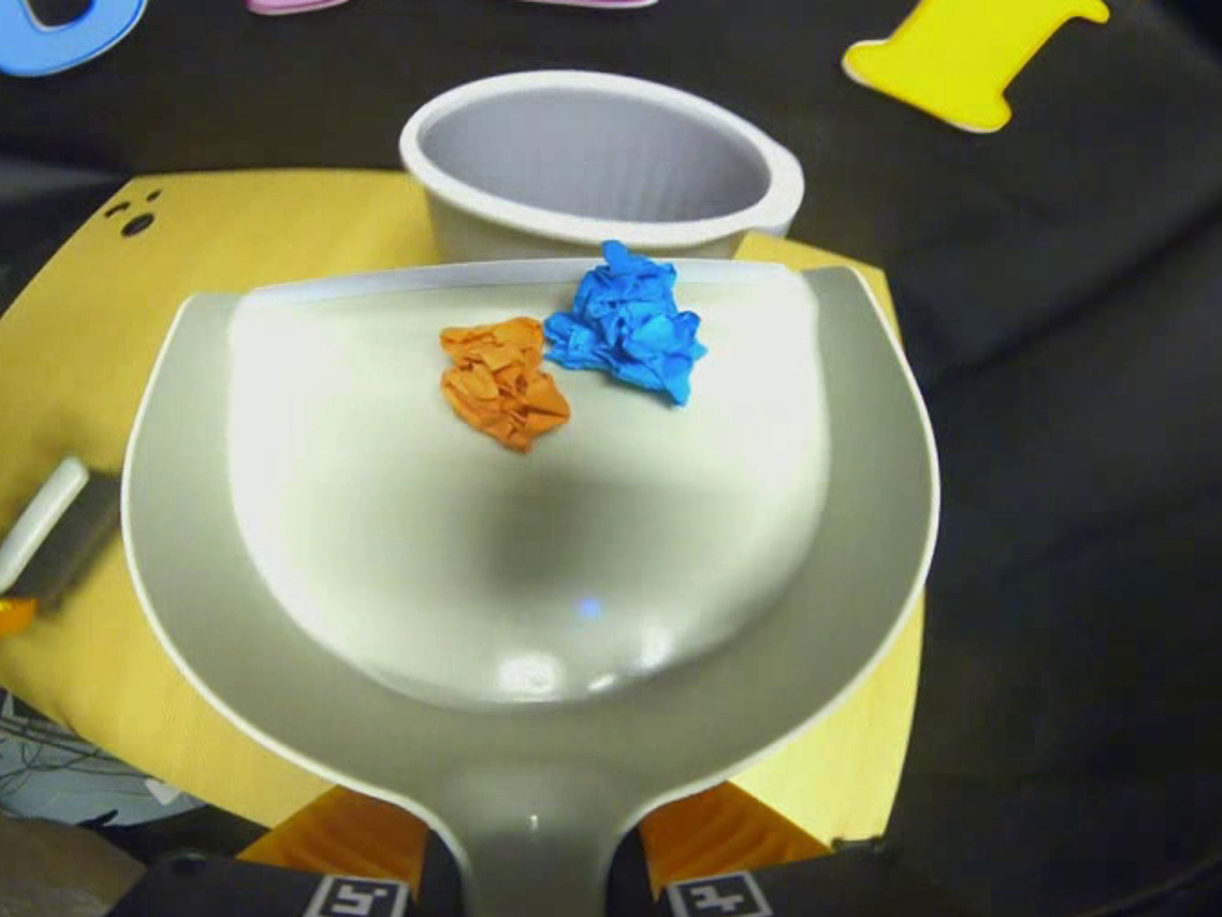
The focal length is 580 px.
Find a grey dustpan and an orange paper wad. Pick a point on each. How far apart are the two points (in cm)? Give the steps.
Grey dustpan: pixel (528, 541), depth ~ 15.6 cm
Orange paper wad: pixel (502, 379), depth ~ 16.7 cm
Gap in the image plane ~ 5.2 cm
Depth gap = 16.7 - 15.6 = 1.1 cm
Total distance = sqrt(gap in the image plane**2 + depth gap**2) = sqrt(5.2**2 + 1.1**2) = 5.3 cm
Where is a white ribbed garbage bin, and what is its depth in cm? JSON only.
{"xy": [599, 159], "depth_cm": 40.5}
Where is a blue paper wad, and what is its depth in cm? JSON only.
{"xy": [628, 322], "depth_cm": 16.1}
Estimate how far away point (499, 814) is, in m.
0.09
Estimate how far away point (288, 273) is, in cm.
56.1
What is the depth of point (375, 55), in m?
0.41
